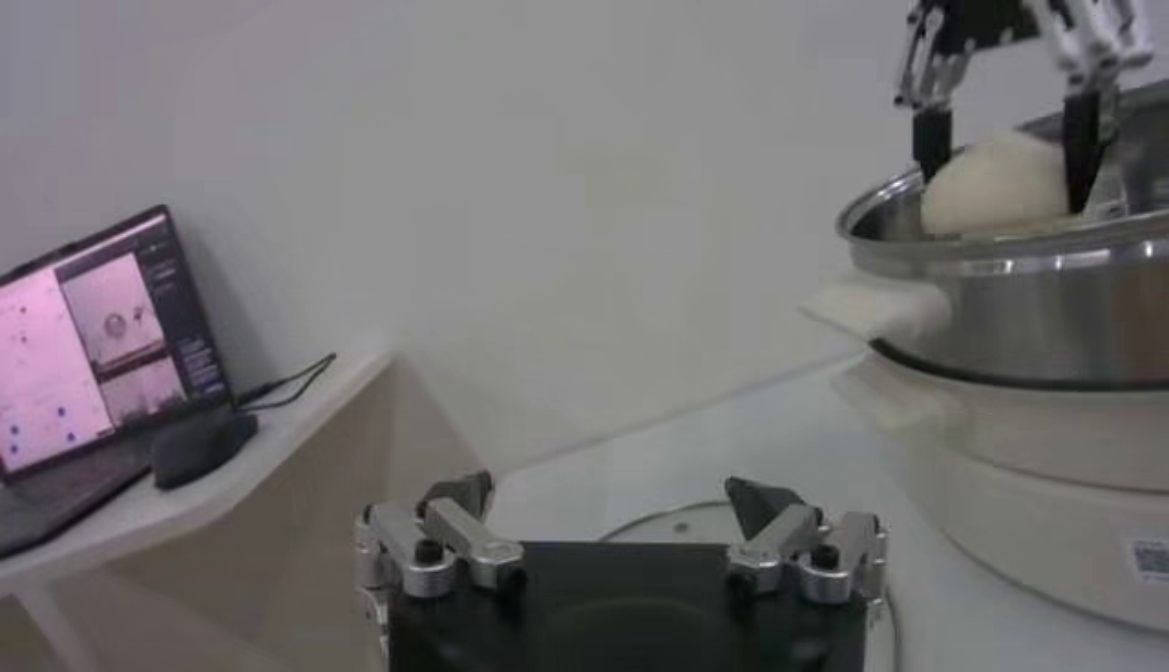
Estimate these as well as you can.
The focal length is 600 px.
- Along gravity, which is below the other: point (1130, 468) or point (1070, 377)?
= point (1130, 468)
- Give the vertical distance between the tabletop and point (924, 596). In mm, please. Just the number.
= 0
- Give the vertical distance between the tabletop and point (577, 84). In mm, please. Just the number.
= 389
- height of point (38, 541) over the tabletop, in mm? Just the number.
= 202
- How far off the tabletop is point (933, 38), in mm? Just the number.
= 308
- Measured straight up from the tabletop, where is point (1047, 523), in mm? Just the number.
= 66
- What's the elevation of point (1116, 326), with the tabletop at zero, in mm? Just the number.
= 180
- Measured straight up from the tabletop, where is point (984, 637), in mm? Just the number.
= 0
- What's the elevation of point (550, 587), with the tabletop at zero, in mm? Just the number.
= 242
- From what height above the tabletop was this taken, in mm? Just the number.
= 320
